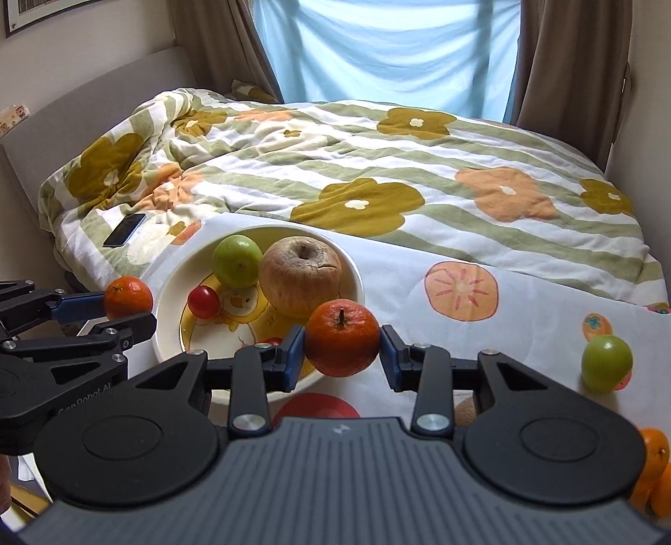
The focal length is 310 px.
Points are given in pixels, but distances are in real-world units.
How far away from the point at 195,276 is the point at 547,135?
1444 mm

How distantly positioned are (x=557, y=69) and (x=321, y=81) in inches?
45.00

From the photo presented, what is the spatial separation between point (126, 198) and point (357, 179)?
0.697 meters

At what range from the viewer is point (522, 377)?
0.073 metres

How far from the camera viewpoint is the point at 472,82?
3.963 feet

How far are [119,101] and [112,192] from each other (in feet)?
1.751

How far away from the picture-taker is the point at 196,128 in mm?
1033

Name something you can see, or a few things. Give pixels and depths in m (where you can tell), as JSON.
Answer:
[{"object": "oranges", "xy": [654, 474]}, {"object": "red cherry tomato", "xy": [275, 341]}, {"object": "brown fruit", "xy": [464, 413], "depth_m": 0.185}]

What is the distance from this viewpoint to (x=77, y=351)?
101 mm

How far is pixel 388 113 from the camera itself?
3.583 feet

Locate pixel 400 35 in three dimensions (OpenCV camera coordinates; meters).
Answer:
(0.285, -1.034, 1.151)

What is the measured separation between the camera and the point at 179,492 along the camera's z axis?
3.5 cm

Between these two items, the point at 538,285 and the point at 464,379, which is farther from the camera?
the point at 538,285

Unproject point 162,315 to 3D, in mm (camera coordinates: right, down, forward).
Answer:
(-168, 54, 261)

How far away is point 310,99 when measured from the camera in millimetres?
1507

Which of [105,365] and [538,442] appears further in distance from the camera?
[105,365]

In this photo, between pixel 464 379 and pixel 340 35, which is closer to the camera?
pixel 464 379

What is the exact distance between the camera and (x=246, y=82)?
1.475 meters
